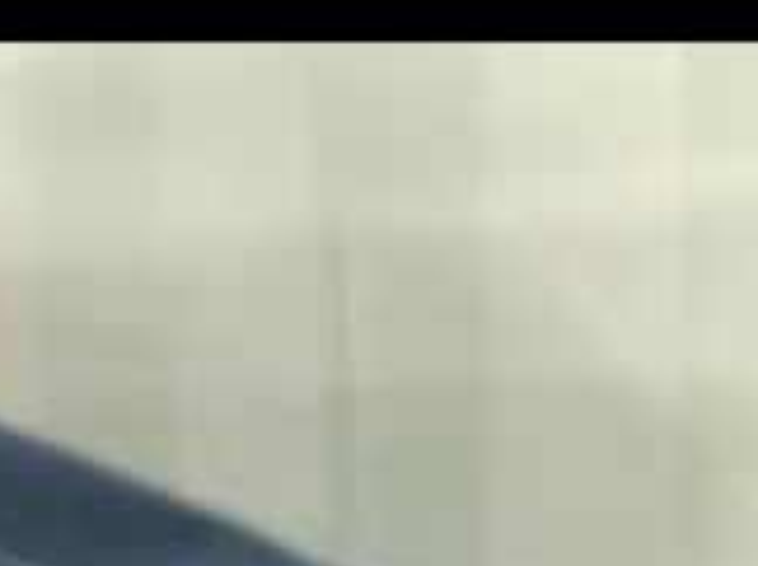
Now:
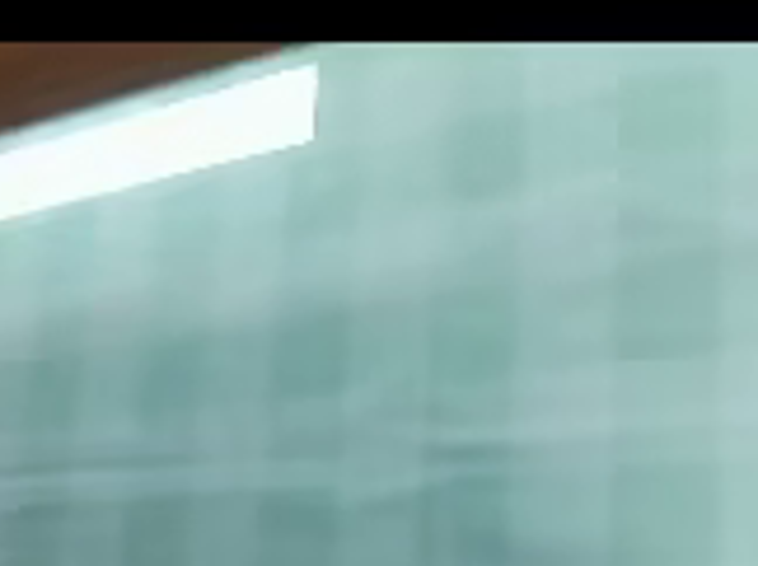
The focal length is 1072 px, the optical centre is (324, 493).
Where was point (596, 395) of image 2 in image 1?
out of view
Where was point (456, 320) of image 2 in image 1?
out of view
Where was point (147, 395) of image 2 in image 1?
out of view
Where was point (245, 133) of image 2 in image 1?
out of view
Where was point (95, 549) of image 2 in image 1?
out of view
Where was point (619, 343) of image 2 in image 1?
out of view
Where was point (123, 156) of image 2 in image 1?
out of view
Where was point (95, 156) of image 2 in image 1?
out of view
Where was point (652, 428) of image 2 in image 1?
out of view
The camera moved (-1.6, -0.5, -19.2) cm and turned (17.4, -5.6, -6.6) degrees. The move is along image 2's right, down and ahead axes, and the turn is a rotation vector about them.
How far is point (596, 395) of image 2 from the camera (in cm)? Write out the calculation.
In image 1: out of view, so can't triangulate
Depth by eye ≈ 41.6 cm
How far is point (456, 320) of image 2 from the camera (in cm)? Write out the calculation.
In image 1: out of view, so can't triangulate
Depth by eye ≈ 45.8 cm
